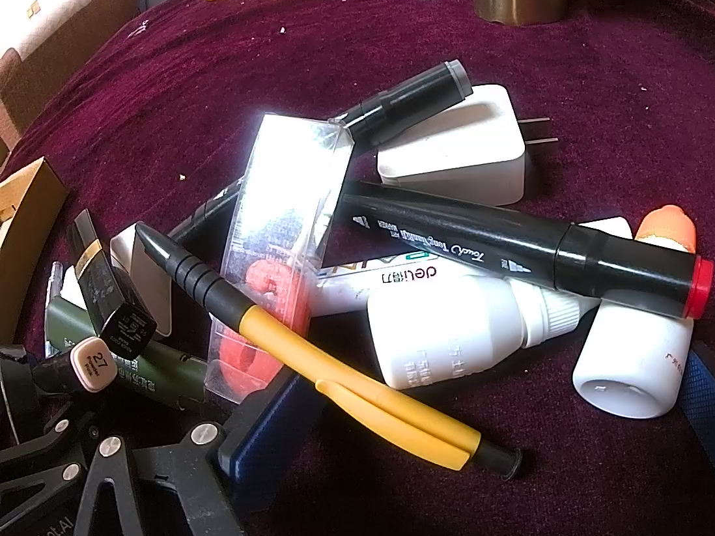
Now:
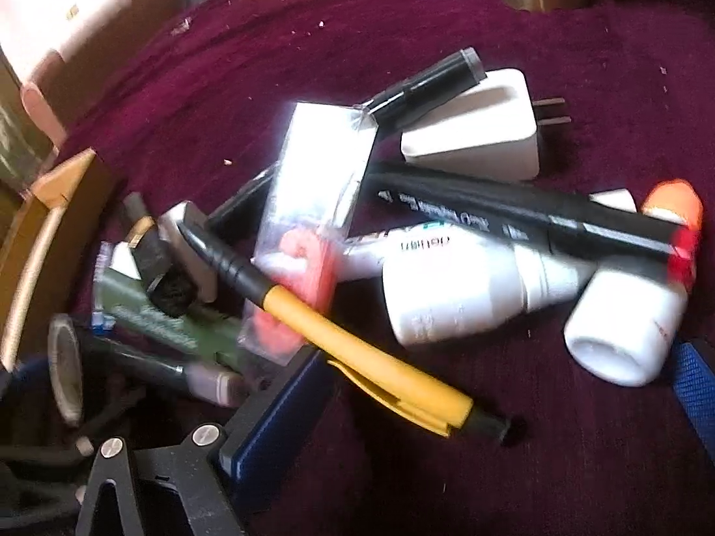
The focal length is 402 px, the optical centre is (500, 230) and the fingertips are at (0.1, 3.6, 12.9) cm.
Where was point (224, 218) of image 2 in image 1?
[182, 239]
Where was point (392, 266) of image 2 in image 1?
[377, 300]
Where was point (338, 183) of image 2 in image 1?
[312, 206]
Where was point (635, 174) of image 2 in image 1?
[623, 197]
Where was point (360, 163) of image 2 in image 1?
[335, 183]
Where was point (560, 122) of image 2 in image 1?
[548, 141]
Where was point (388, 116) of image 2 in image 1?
[364, 132]
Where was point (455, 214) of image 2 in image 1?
[444, 245]
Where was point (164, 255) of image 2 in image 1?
[115, 287]
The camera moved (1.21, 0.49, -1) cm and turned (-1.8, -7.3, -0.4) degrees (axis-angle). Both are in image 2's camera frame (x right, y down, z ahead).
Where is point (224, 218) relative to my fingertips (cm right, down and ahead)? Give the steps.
In image 1: (182, 239)
Lens distortion: too large to triangulate
Estimated depth ≈ 14.7 cm
Right of the camera ≈ -12.2 cm
Down from the camera ≈ -0.5 cm
Offset = (right, down, depth) - fingertips = (-12.2, -0.5, 14.7) - (0.1, 3.6, 12.9) = (-12.3, -4.1, 1.8) cm
Between the fingers? no
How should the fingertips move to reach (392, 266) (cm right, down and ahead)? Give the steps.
In image 1: (377, 300)
Lens distortion: small
Corrected for the turn = (377, 300) rotated by (1.8, 7.3, 0.4) degrees = (431, 284)
Shift in x = 431 - 392 = 39 px
Pixels from centre = 431 - 500 = -69 px
Depth = (focal length · move right - pixels from centre · move ahead) / shift = (402 · 1.21 - (-69) · (-1)) / 39 = (486.42 - 69) / 39 = 417.42 / 39 = 10.7 cm
Right of the camera = (x - centre x) · depth / focal length = (392 - 500) · 10.7 / 402 = -2.9 cm
Down from the camera = (y - centre y) · depth / focal length = (266 - 230) · 10.7 / 402 = 1.0 cm
Offset = (right, down, depth) - fingertips = (-2.9, 1.0, 10.7) - (0.1, 3.6, 12.9) = (-3.0, -2.6, -2.2) cm
Between the fingers? no
